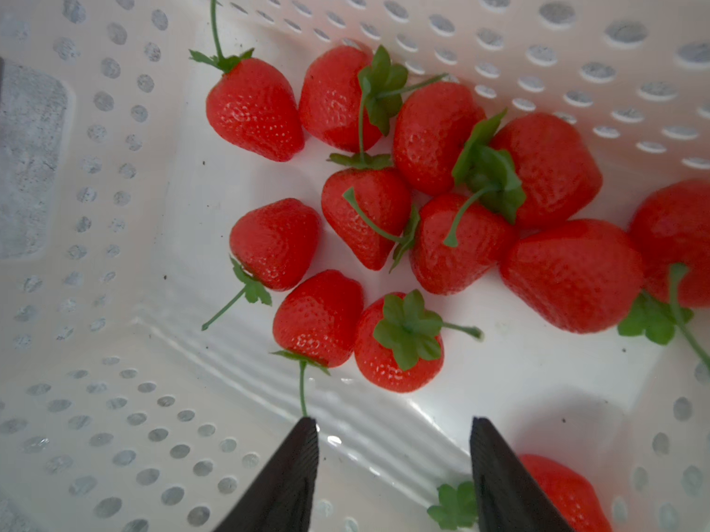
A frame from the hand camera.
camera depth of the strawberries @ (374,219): 127 millimetres.
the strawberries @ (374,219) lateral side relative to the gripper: Left.
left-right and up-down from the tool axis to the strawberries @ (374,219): Left 11 millimetres / up 43 millimetres.
